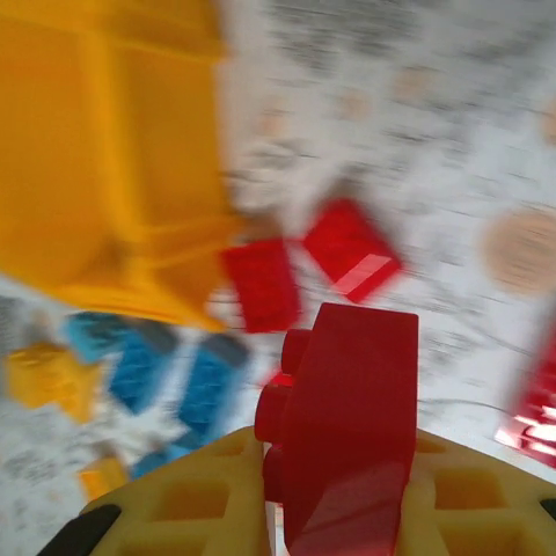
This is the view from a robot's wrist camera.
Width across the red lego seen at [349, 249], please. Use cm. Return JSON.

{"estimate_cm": 4}

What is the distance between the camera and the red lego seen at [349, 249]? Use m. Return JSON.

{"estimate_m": 0.21}

